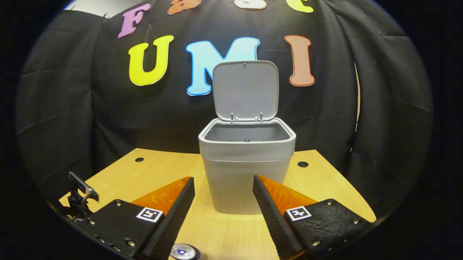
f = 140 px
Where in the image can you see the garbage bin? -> [246, 163]
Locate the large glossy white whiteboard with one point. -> Not in view.
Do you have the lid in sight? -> Yes.
